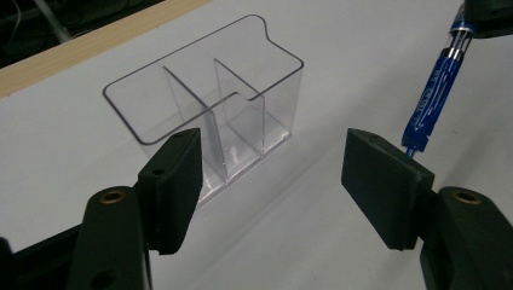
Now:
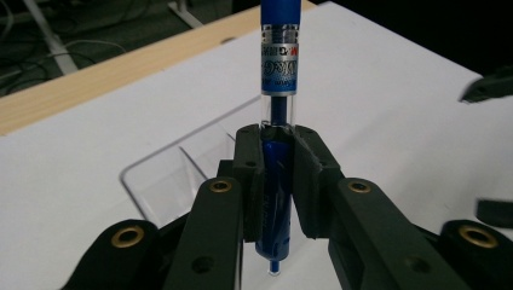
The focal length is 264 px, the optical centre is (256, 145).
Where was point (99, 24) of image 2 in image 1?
[104, 13]
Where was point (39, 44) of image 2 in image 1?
[49, 37]
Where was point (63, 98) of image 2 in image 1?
[62, 62]
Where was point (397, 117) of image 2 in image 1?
[403, 53]
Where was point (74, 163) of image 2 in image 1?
[73, 115]
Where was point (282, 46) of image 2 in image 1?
moved
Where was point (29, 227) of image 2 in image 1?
[34, 173]
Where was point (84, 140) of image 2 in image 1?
[82, 95]
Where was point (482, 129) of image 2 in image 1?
[500, 58]
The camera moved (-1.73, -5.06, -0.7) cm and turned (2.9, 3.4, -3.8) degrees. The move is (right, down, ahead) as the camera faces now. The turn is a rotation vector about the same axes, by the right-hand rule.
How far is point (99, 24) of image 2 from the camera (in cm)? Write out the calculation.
Match in image 1: (104, 13)
Lens distortion: small
With the camera's turn undone = (104, 13) rotated by (-2.9, -3.4, 3.8) degrees = (95, 15)
Parallax in y = 15 - 24 = -9 px, too small to triangulate
Estimated depth ~ 152.4 cm
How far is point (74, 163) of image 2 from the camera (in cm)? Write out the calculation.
Match in image 1: (73, 115)
Lens distortion: small
With the camera's turn undone = (73, 115) rotated by (-2.9, -3.4, 3.8) degrees = (52, 114)
Parallax in y = 114 - 163 = -49 px
Pixels from centre = 114 - 145 = -31 px
Depth = (focal length * move down - pixels from centre * move ahead) / parallax = (264 * (-5.06) - (-31) * (-0.7)) / (-49) = (-1335.84 - 21.7) / (-49) = -1357.54 / (-49) = 27.7 cm
